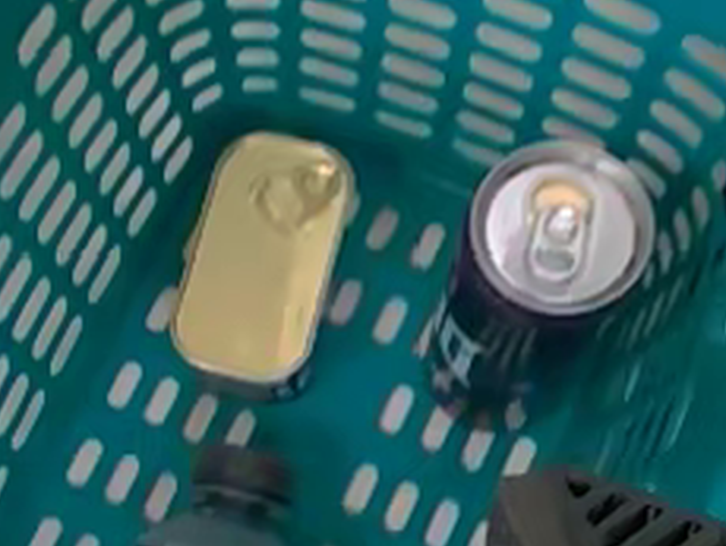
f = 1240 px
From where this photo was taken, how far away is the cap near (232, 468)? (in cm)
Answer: roughly 45.8 cm
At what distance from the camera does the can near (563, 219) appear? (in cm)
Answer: roughly 37.1 cm
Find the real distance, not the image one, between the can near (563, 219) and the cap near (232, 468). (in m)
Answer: roughly 0.154 m
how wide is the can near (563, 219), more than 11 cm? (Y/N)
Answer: N
